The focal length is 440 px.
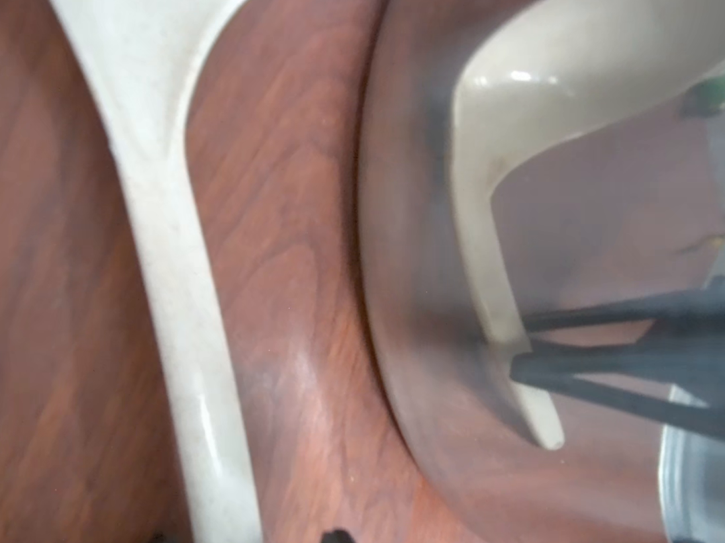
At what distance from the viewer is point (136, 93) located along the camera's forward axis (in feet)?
0.261

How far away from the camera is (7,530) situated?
0.060 meters

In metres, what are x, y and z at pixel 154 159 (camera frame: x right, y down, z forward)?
(-0.040, -0.020, 0.080)

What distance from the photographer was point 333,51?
121mm

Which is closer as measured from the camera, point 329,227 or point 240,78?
point 240,78

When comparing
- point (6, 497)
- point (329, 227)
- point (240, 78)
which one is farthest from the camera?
point (329, 227)

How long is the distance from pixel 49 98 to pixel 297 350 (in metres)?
0.072

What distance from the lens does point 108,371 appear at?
74mm

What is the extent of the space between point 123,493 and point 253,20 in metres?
0.099

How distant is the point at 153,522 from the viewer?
8.0 centimetres

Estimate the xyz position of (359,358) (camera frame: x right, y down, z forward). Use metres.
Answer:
(-0.002, 0.023, 0.125)

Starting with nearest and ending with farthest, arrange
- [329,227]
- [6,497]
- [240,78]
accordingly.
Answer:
1. [6,497]
2. [240,78]
3. [329,227]

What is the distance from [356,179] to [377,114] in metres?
0.016

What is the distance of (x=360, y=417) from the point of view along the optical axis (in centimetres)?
12.6

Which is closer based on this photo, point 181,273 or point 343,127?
point 181,273

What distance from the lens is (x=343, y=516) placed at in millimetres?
120

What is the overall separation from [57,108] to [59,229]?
0.065 feet

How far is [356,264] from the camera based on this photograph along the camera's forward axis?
0.412 feet

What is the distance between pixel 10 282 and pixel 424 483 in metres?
0.131

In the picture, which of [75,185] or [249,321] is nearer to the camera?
[75,185]

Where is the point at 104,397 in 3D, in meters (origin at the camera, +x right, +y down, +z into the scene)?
(-0.048, 0.022, 0.073)

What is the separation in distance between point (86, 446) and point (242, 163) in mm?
64

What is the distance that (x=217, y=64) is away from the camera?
9.3cm
